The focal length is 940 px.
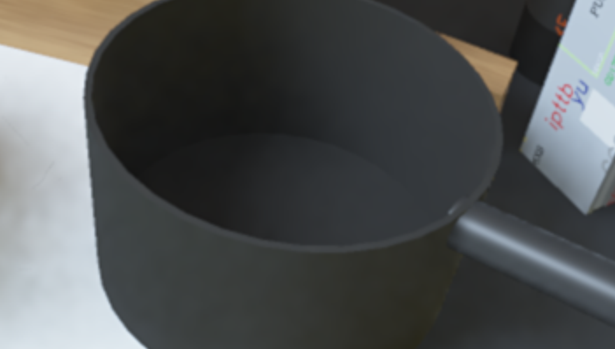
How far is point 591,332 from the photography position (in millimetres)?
445

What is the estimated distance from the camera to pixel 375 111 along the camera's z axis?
0.485m

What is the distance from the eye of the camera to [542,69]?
57.8cm

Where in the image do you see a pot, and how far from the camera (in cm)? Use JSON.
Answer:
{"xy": [351, 163], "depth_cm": 50.3}

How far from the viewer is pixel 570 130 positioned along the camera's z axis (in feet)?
1.627

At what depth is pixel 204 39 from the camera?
45.8 cm

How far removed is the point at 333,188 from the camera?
0.488 meters

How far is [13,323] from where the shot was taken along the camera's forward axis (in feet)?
1.351
